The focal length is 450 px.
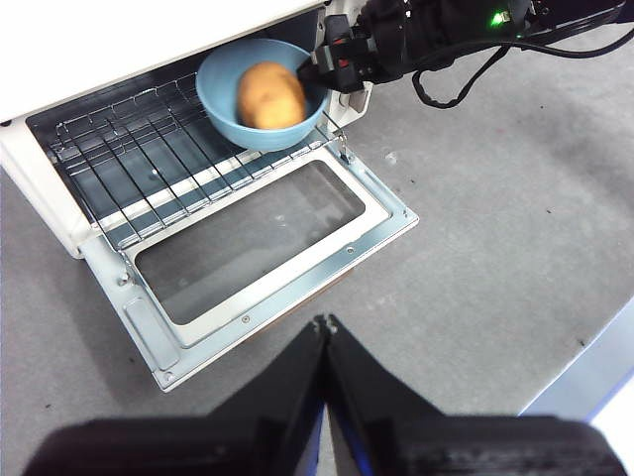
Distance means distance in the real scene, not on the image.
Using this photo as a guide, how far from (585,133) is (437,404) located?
17.42 inches

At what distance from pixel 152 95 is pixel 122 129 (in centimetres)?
5.7

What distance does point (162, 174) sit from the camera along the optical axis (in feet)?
1.494

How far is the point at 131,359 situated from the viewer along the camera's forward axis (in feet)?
1.357

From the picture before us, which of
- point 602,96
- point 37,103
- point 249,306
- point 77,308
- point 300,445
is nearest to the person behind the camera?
point 300,445

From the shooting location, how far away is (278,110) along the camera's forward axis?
43.3 centimetres

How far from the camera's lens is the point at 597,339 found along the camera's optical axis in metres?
0.461

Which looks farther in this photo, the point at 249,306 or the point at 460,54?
the point at 249,306

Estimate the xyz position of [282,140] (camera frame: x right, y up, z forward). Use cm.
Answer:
(-4.1, 9.7, 44.1)

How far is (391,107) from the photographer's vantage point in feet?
2.025

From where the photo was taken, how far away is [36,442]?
0.372m

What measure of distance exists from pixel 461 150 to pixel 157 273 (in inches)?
15.73

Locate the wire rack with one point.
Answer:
[130,149]

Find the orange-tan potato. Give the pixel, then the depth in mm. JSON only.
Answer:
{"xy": [269, 96], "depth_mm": 430}

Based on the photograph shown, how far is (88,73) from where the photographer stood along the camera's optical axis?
30.6 cm

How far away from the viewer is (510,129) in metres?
0.613

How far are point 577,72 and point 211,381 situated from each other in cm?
68.1

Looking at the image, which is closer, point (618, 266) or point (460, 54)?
point (460, 54)

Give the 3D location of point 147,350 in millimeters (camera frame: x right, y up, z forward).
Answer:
(-147, -93, 376)
